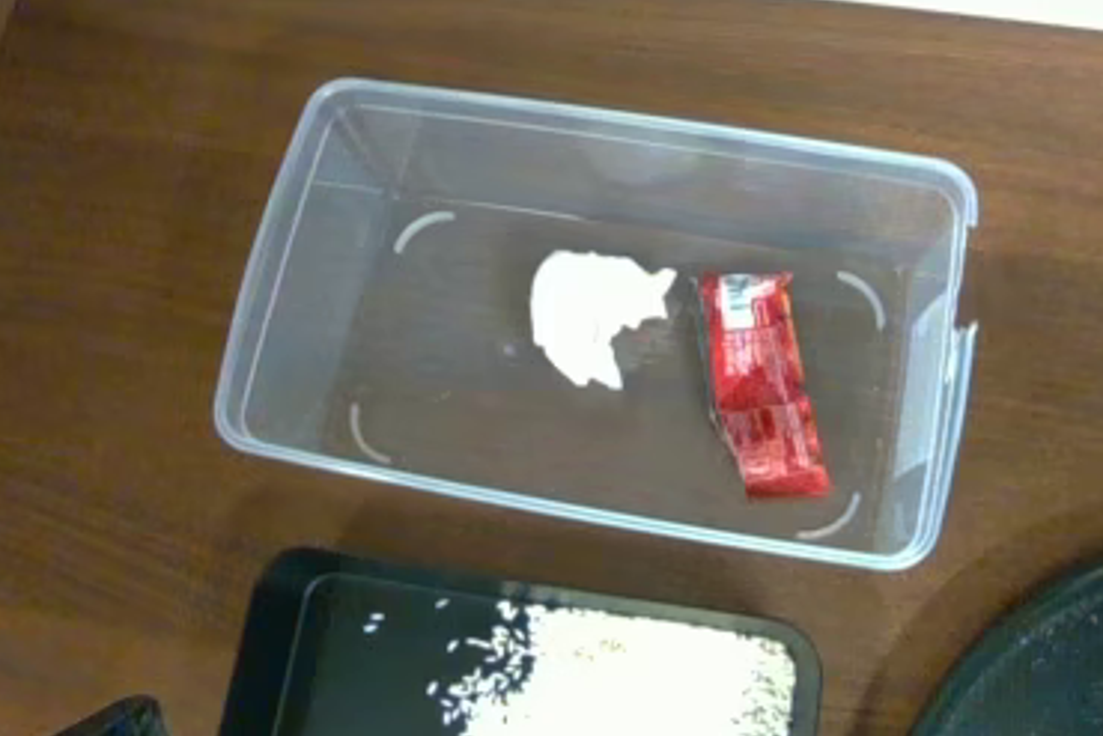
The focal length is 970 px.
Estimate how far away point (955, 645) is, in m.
0.474
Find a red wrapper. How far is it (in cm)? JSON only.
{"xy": [758, 397], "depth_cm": 49.9}
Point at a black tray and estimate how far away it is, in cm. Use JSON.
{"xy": [329, 704], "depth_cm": 48.1}
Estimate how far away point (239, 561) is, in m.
0.507
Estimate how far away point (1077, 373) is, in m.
0.508
